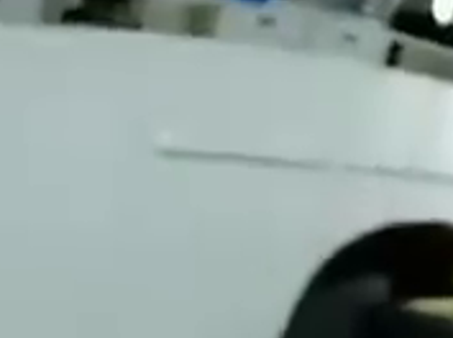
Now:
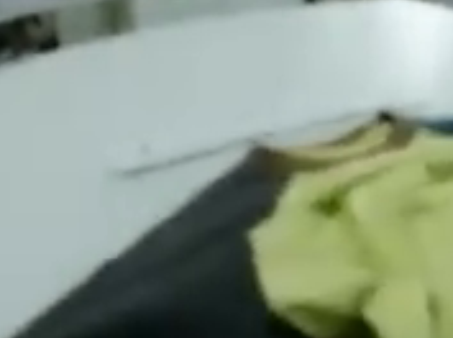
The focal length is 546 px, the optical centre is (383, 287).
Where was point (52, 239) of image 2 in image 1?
[81, 191]
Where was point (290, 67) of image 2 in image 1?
[354, 118]
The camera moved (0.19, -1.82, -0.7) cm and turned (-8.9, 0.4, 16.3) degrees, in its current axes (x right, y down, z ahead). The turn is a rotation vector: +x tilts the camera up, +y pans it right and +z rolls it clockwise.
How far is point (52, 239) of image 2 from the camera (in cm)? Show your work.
In image 1: (81, 191)
Lens distortion: too large to triangulate
Depth by eye ≈ 28.1 cm
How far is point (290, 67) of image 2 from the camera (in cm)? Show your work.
In image 1: (354, 118)
Lens distortion: too large to triangulate
Depth by eye ≈ 56.9 cm
